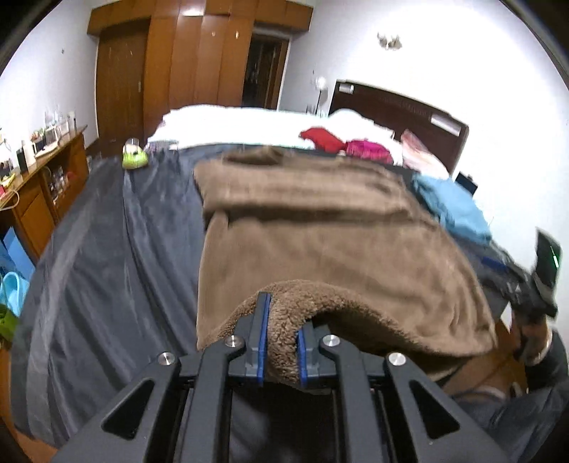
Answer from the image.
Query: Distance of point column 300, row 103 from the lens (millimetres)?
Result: 2979 millimetres
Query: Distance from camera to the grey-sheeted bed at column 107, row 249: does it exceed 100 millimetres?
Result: Yep
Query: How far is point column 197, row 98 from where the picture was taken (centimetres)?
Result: 253.6 centimetres
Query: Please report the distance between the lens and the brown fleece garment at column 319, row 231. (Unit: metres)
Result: 0.331 metres
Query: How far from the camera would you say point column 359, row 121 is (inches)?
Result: 65.8 inches
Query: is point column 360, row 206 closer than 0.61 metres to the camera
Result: Yep
